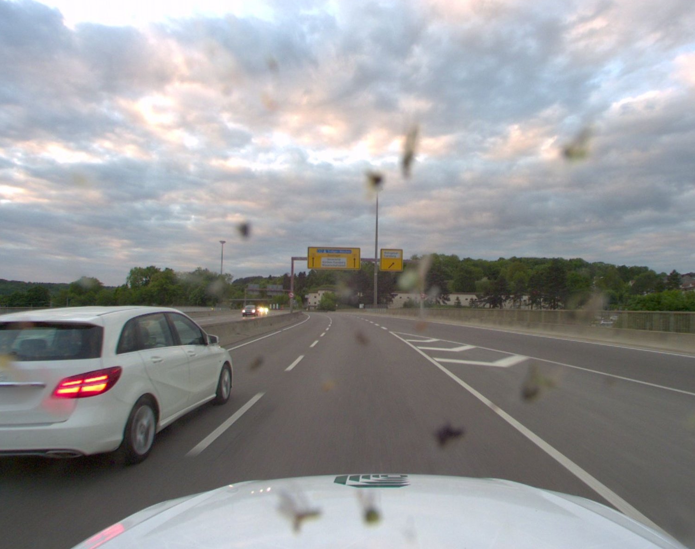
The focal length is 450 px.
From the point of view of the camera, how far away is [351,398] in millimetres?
7320

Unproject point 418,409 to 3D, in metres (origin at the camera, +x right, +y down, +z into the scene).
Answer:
(1.05, 1.96, 6.47)

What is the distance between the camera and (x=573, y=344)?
630 inches

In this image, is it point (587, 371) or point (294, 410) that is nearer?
point (294, 410)

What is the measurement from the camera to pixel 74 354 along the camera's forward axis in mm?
3579

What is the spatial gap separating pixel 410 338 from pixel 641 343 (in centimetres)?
873

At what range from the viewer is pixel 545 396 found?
7151 millimetres

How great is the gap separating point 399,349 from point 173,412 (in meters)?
10.7

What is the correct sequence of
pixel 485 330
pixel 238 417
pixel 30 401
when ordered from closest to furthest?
pixel 30 401
pixel 238 417
pixel 485 330

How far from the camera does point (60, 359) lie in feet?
11.7

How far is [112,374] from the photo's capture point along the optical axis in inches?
159

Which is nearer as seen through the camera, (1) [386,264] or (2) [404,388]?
(2) [404,388]

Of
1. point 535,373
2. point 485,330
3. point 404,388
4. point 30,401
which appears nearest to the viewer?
point 30,401

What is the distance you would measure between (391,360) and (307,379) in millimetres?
3577

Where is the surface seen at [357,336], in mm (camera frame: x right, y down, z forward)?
(531, 3009, 21945)

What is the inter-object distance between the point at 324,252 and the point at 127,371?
149 feet

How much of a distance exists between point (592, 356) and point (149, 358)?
11994mm

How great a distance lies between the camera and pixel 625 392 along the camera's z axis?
743 centimetres

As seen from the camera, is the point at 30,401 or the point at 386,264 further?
the point at 386,264

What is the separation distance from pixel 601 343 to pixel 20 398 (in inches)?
692

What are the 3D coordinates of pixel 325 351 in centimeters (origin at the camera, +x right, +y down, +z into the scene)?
(-67, 253, 1477)

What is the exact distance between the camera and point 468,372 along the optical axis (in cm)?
974

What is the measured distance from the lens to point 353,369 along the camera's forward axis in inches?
419
